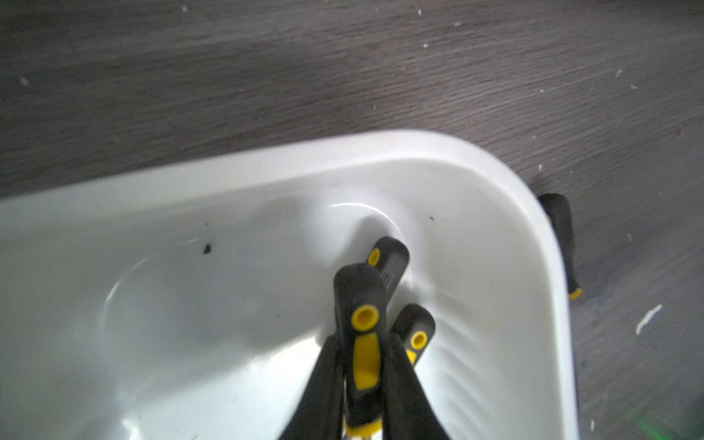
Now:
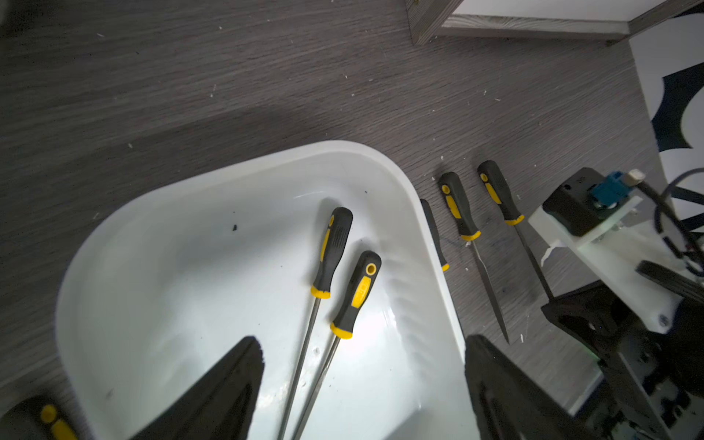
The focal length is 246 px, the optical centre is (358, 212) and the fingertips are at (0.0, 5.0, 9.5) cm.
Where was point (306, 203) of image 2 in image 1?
[334, 220]
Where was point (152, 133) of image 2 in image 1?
[68, 63]
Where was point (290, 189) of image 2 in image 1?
[310, 198]
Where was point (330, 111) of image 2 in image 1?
[386, 68]
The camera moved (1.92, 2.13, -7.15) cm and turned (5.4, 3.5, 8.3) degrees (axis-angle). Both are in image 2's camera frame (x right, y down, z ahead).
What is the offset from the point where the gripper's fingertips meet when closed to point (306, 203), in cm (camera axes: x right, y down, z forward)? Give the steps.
Match in image 1: (334, 220)
Lens distortion: small
Corrected for the turn = (334, 220) rotated by (-5.4, -3.5, -8.3) degrees = (322, 248)
Disparity in y = 248 - 203 = 45 px
Pixels from centre = 248 - 212 = 36 px
Depth = (focal length * move down - pixels from centre * move ahead) / disparity = (246 * 2.13 - 36 * (-7.15)) / 45 = (523.98 - (-257.4)) / 45 = 781.38 / 45 = 17.4 cm
Right of the camera = (x - centre x) * depth / focal length = (306 - 358) * 17.4 / 246 = -3.7 cm
Down from the camera = (y - centre y) * depth / focal length = (203 - 212) * 17.4 / 246 = -0.6 cm
From the fingertips = (right, down, depth) - fingertips = (-3.7, -0.6, 17.4) - (0.0, 5.0, 9.5) = (-3.7, -5.6, 7.9) cm
Between the fingers? no
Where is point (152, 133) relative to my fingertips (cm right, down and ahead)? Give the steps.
Match in image 1: (68, 63)
Lens distortion: small
Corrected for the turn = (68, 63) rotated by (-5.4, -3.5, -8.3) degrees = (26, 128)
Disparity in x = 26 - 152 = -126 px
Pixels from centre = 26 - 358 = -332 px
Depth = (focal length * move right - pixels from centre * move ahead) / disparity = (246 * 1.92 - (-332) * (-7.15)) / (-126) = (472.32 - 2373.8) / (-126) = -1901.48 / (-126) = 15.1 cm
Right of the camera ≈ -12.7 cm
Down from the camera ≈ -4.5 cm
From the fingertips = (right, down, depth) - fingertips = (-12.7, -4.5, 15.1) - (0.0, 5.0, 9.5) = (-12.7, -9.5, 5.6) cm
Between the fingers? no
